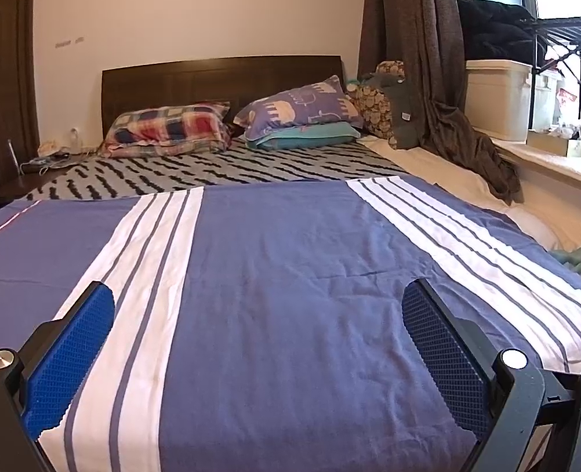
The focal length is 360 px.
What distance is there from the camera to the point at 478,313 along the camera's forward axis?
0.463 m

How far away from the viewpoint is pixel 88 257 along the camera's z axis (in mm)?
646

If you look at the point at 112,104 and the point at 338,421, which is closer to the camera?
the point at 338,421

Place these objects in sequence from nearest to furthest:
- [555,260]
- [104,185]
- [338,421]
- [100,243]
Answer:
[338,421] → [555,260] → [100,243] → [104,185]

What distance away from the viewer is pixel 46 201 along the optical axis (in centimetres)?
99.7

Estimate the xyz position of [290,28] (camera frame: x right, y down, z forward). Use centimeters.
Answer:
(2.4, -124.9, 190.4)

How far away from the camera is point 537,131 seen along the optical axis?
109.1 cm

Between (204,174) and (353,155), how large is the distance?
0.660 m

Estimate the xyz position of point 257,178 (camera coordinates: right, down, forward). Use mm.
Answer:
(-113, -197, 1207)

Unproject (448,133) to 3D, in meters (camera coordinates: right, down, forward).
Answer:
(0.671, -0.406, 1.349)

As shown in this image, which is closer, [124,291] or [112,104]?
[124,291]

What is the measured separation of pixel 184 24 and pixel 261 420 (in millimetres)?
2157

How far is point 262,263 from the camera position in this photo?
634 mm

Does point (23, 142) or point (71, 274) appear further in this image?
point (23, 142)

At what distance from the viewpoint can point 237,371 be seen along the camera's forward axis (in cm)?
38.4

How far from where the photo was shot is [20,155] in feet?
5.680

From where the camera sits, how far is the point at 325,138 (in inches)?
68.27

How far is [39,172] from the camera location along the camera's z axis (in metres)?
1.615

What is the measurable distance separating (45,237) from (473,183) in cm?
131.0

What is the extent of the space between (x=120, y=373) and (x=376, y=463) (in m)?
0.297

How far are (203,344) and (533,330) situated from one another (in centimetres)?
44.7

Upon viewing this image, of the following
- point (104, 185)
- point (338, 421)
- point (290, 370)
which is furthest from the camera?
point (104, 185)

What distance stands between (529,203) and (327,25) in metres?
1.606
